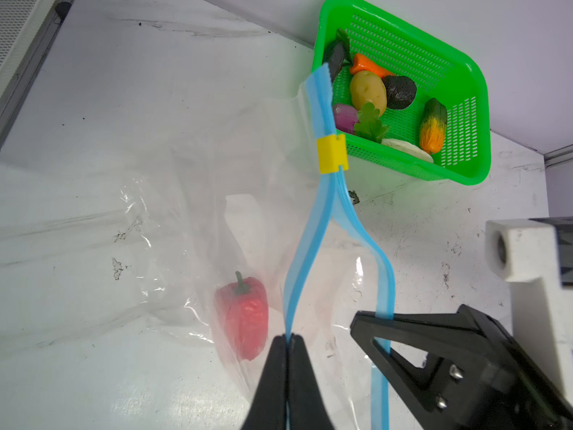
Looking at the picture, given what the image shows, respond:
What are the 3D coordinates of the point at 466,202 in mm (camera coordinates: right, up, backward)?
(413, 27, -553)

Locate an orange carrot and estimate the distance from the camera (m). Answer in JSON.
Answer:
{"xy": [367, 66], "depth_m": 0.481}

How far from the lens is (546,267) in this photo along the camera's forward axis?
0.13 m

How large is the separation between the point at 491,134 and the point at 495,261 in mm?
663

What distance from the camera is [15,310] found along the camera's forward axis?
0.981 feet

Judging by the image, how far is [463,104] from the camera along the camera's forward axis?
51.0 centimetres

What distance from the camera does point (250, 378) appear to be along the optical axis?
35.8 centimetres

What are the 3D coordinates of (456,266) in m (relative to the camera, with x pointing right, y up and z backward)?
(0.358, -0.102, -0.509)

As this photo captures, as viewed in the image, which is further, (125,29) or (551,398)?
(125,29)

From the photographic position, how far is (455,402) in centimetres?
14.7

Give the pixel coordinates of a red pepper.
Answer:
(243, 318)

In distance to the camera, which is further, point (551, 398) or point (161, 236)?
point (161, 236)

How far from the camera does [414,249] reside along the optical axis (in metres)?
0.49

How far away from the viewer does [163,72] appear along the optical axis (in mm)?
406

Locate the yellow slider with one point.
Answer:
[331,153]

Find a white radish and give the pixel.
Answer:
[406,148]

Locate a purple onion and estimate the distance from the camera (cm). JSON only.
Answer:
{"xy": [345, 117], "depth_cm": 40.9}

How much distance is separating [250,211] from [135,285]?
0.19m

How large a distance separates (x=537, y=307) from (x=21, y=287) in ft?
1.63

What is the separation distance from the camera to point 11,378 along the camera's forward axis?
0.29 m

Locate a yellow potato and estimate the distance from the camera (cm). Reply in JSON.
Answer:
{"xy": [368, 93], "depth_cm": 45.3}

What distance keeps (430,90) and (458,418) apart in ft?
1.93
